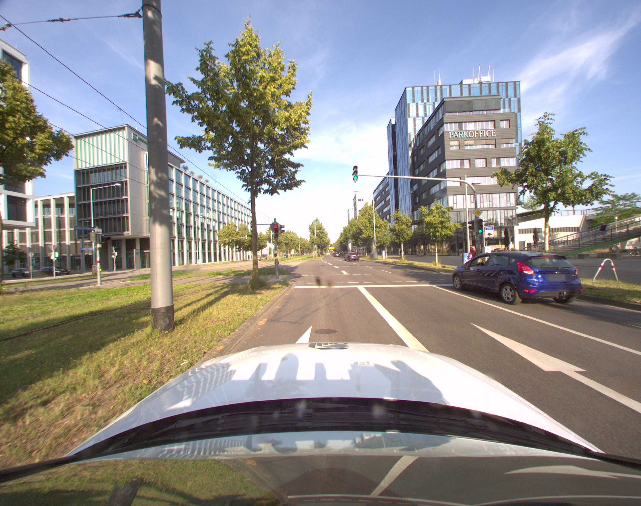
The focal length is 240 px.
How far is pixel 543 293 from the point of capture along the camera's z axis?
5.81 metres

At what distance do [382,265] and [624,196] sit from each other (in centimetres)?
3668

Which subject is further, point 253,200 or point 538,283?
point 253,200

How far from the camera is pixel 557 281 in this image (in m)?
5.70

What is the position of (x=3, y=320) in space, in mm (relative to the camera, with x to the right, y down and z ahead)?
(-7888, 1661, 5876)

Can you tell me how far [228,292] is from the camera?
8929 mm

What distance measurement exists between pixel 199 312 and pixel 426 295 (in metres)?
6.73

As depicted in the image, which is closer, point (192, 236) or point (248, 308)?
point (248, 308)

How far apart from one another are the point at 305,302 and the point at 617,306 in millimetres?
8186

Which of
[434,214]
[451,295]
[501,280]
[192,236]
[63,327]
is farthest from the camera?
[192,236]

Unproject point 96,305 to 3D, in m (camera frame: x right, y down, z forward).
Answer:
(-7.13, 1.66, 7.49)

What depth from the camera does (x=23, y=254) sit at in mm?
52378

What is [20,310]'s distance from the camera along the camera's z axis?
692 cm

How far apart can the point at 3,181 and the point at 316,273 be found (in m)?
15.5

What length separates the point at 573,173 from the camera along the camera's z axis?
912 centimetres

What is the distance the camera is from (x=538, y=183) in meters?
9.67

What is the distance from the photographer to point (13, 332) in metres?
5.00

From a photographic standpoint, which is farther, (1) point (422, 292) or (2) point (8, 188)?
(2) point (8, 188)

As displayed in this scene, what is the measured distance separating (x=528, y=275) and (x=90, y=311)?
11.5 meters

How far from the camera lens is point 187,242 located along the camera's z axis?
70222mm

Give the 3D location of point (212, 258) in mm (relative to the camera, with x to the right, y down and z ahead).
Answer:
(-36467, 2281, 77613)

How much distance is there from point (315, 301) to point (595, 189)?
10572 millimetres

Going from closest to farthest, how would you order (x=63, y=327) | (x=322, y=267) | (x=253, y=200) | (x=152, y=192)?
(x=152, y=192) < (x=63, y=327) < (x=253, y=200) < (x=322, y=267)
